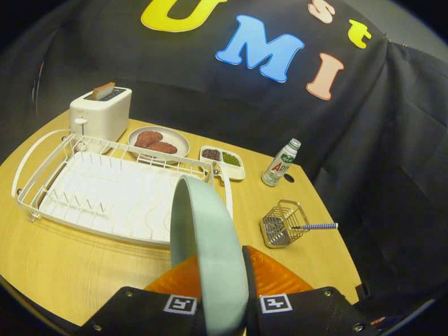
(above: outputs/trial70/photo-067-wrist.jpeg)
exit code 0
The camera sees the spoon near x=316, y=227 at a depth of 14 in.
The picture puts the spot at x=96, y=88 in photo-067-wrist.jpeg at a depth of 15 in.
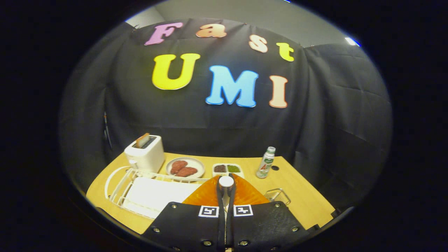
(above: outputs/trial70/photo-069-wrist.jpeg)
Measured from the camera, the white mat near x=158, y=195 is 12 in away.
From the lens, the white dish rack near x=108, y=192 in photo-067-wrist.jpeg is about 14 in away.
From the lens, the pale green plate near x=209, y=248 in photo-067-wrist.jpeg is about 3 in away.
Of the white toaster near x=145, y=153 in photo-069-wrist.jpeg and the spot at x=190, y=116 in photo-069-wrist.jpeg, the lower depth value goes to the white toaster near x=145, y=153 in photo-069-wrist.jpeg.
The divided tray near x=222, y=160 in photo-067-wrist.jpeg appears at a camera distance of 25 in.
